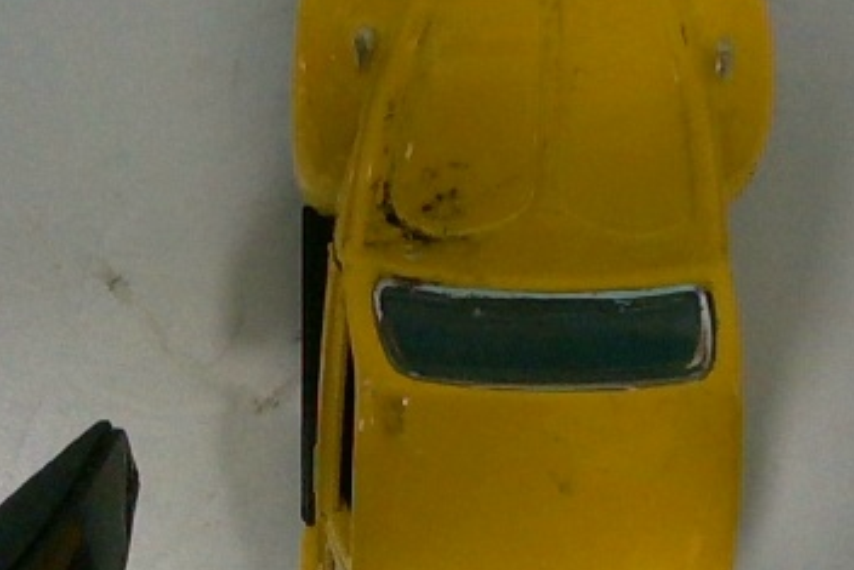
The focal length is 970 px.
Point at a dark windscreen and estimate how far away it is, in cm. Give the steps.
Pixel: (539, 335)
Edges: (379, 333), (713, 338)
Size in the image = √((713 − 379)² + (338 − 333)²) = 334 px
True size ≈ 2.9 cm
Distance = focal length × true size / size in the image = 970 × 2.9 / 334 = 8.4 cm
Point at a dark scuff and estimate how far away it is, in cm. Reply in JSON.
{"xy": [418, 204], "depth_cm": 8.2}
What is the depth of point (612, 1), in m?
0.085
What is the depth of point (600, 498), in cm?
8.1
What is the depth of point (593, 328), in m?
0.082
